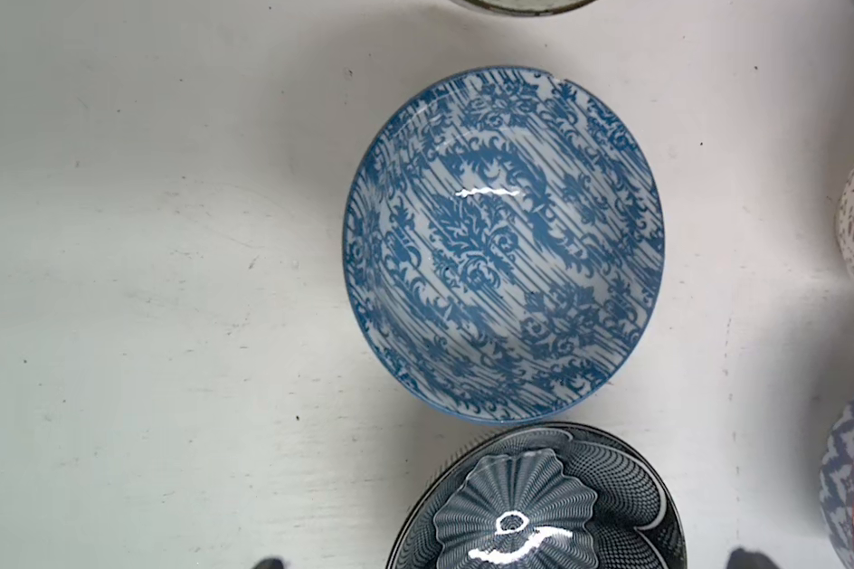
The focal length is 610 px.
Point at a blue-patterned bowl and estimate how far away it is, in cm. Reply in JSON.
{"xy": [501, 233], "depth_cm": 26.3}
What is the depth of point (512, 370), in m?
0.240
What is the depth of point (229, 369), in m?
0.243
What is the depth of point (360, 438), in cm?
25.7
